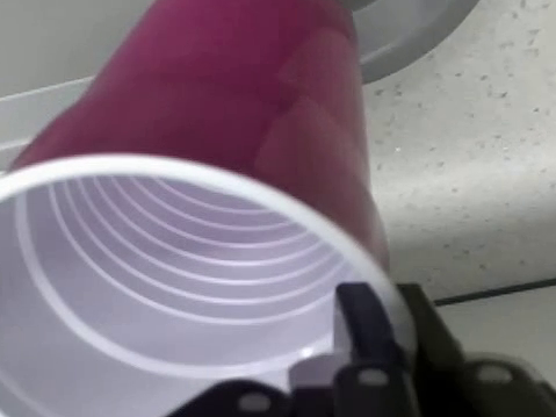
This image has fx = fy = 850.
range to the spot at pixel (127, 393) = 198 mm
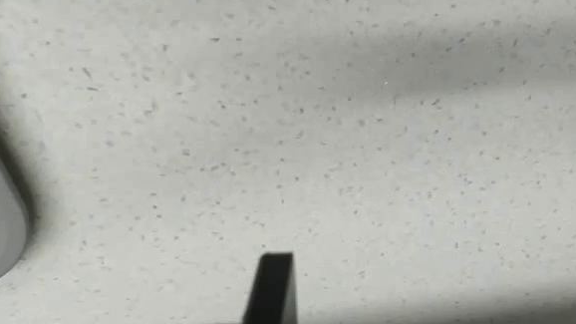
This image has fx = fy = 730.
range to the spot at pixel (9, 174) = 340 mm
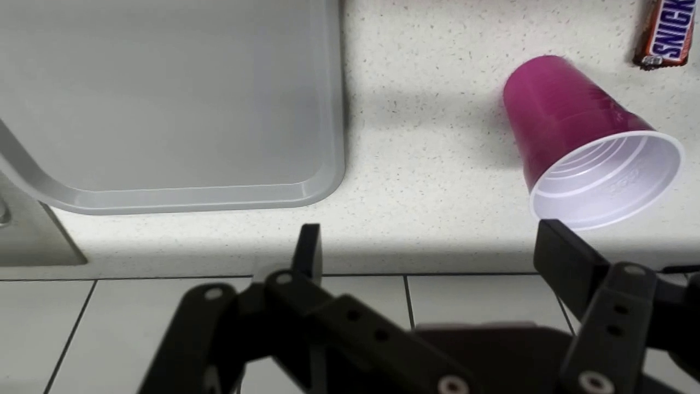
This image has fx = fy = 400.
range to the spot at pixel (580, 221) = 296 mm
